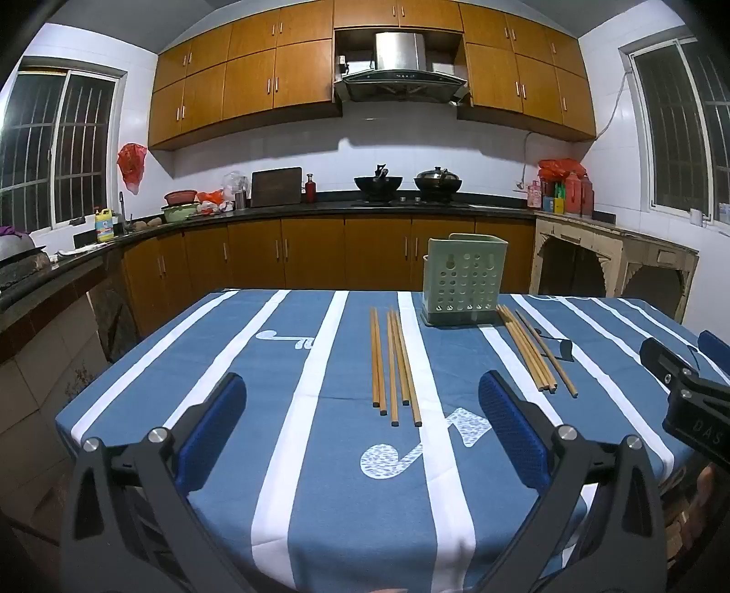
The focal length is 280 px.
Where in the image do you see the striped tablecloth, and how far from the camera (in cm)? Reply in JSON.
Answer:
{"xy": [228, 365], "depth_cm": 34.6}

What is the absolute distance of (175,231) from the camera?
157.9cm

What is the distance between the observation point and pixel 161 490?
0.128 feet

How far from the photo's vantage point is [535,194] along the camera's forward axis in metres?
1.842

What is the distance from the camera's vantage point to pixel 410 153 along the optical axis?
193.1 centimetres

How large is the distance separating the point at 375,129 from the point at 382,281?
1.209 m

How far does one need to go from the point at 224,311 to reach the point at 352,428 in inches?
15.37

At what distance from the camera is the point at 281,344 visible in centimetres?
40.8

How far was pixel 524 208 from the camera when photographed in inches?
78.10

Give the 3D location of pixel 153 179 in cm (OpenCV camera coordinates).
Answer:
(-188.9, -105.7, 180.7)

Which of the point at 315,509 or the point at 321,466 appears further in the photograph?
the point at 321,466

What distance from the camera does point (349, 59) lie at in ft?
5.413

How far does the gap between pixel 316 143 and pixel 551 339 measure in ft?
6.991

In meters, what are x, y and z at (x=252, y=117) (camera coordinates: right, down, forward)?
(-0.820, -1.324, 1.635)

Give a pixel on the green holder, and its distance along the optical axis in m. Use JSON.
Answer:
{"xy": [463, 283], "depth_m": 0.439}

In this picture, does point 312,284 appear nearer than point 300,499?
No

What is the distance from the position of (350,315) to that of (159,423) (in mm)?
365

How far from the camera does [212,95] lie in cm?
147.3

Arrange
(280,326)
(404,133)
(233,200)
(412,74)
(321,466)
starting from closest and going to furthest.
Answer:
1. (321,466)
2. (280,326)
3. (412,74)
4. (404,133)
5. (233,200)
